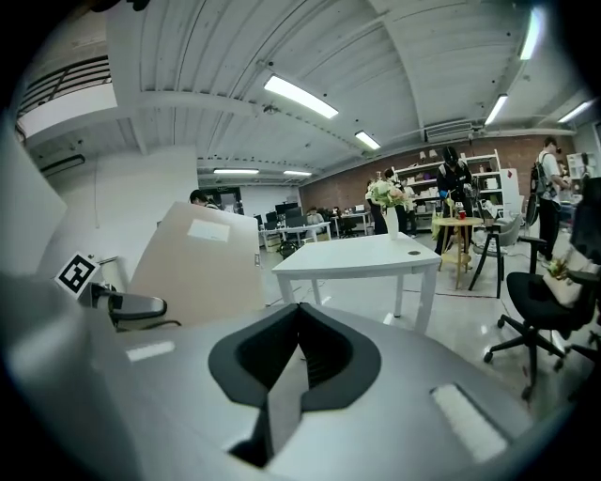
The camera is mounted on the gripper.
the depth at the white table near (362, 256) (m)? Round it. 0.71 m, roughly.
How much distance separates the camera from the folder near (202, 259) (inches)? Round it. Estimated at 10 in.
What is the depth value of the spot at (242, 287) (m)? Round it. Somewhere near 0.27 m.
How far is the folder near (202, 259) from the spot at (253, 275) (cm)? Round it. approx 11 cm
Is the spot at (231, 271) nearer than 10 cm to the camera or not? no
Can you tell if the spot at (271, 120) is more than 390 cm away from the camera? no
